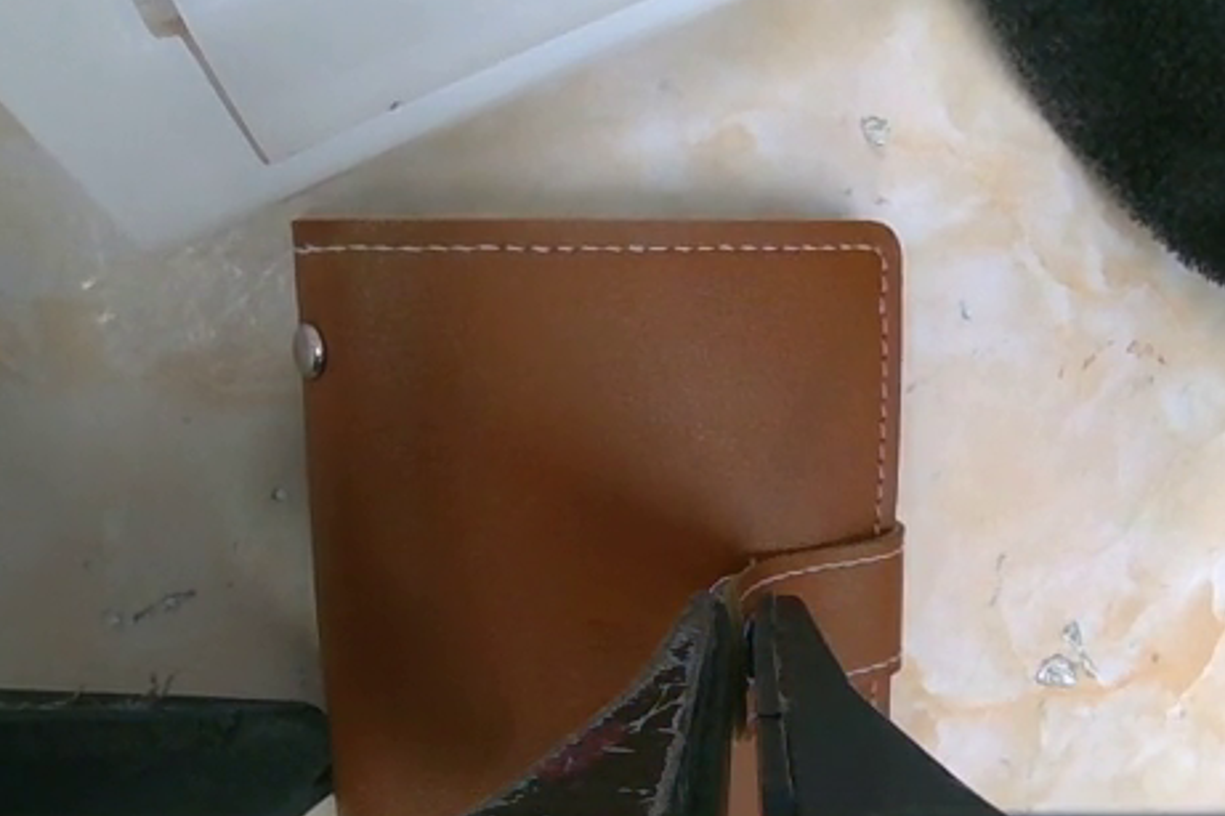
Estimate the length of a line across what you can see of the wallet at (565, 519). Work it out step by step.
Actual span ≈ 7.7 cm
Opposite edges: (311, 522), (893, 517)
Span in pixels = √((893 - 311)² + (522 - 517)²) = 582 px
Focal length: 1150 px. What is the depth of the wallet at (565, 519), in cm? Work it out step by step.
Distance from the camera = focal length × actual span / span in pixels = 1150 × 7.7 / 582 = 15.2 cm
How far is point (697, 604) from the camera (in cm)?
14.0
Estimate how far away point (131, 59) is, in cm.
9.7
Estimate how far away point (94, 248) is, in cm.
13.8
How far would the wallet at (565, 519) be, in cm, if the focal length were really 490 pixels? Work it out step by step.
Distance from the camera = focal length × actual span / span in pixels = 490 × 7.7 / 582 = 6.5 cm
